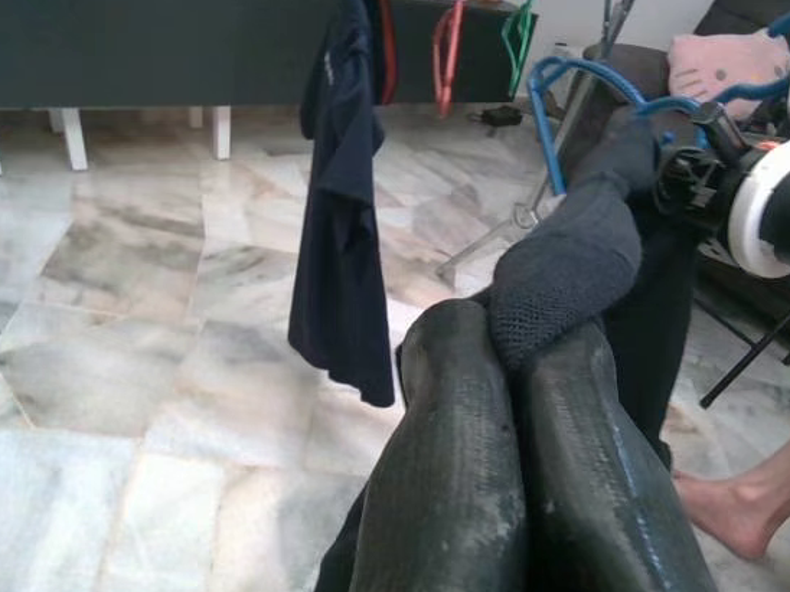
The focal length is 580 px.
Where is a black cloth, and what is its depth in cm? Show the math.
Location: (338, 327)
Edge pixels: (327, 35), (341, 382)
Span in the image = sqrt((341 - 327)**2 + (382 - 35)**2) = 347 px
True span ~ 53.0 cm
Distance from the camera = focal length * true span / span in the image = 580 * 53.0 / 347 = 88.6 cm
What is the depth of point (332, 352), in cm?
95.5
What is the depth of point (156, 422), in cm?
100.7
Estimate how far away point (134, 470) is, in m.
0.933
